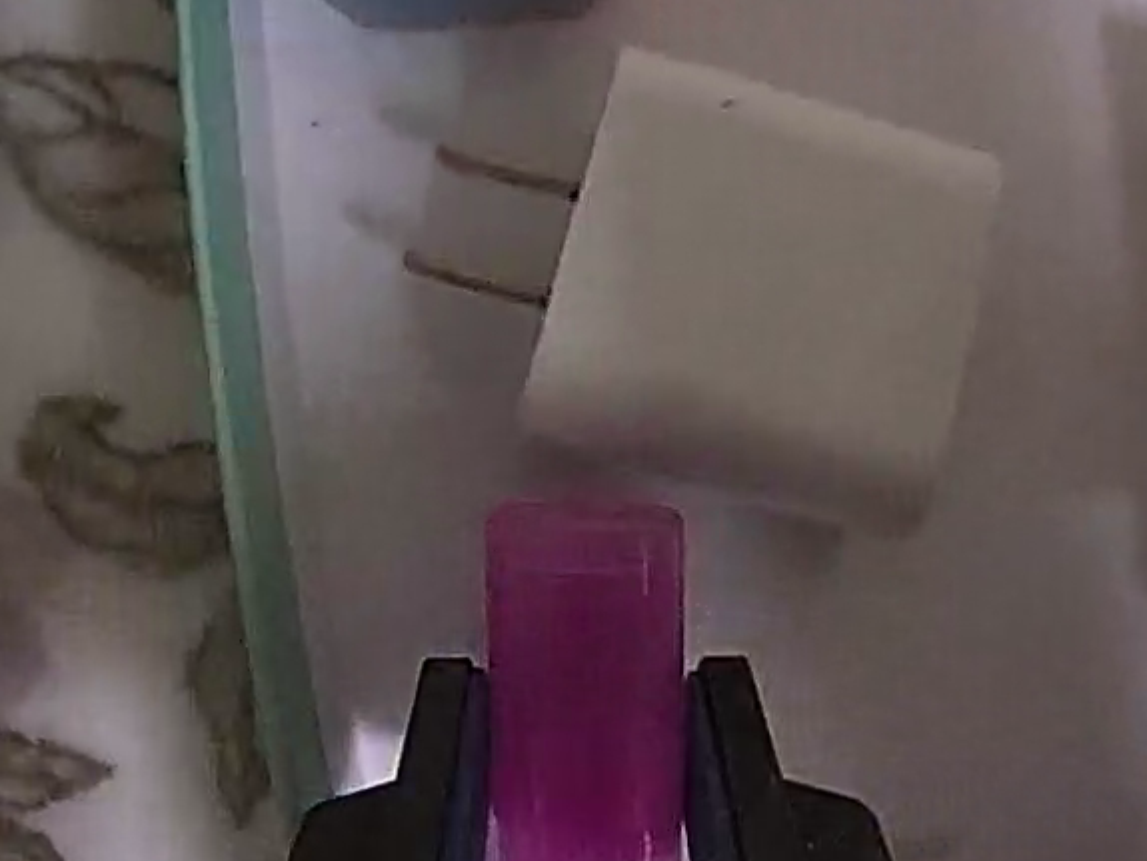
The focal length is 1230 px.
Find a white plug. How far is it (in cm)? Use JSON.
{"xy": [758, 320], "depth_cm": 11.6}
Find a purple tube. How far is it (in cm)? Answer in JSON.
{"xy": [580, 582], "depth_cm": 11.4}
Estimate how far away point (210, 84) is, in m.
0.117
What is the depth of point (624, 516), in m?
0.117
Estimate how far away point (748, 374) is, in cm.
11.5
